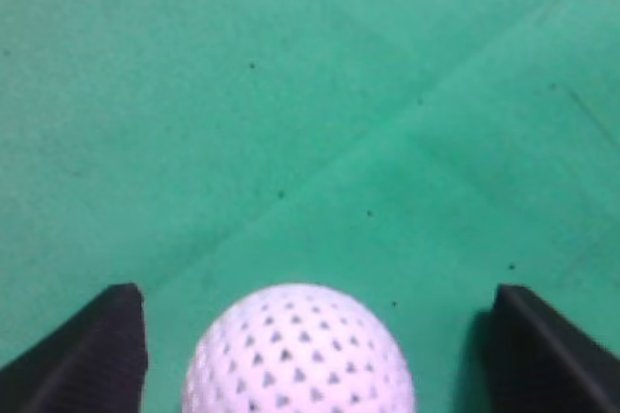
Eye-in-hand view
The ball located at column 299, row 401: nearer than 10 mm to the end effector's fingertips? No
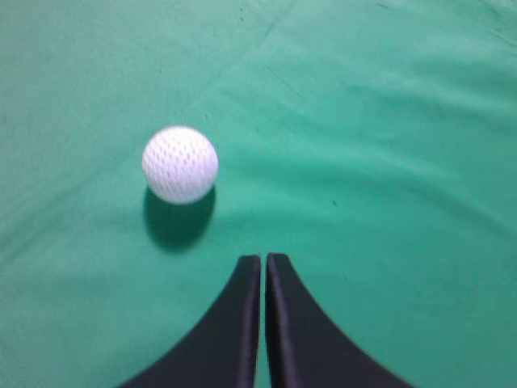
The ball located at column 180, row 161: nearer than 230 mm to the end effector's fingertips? Yes
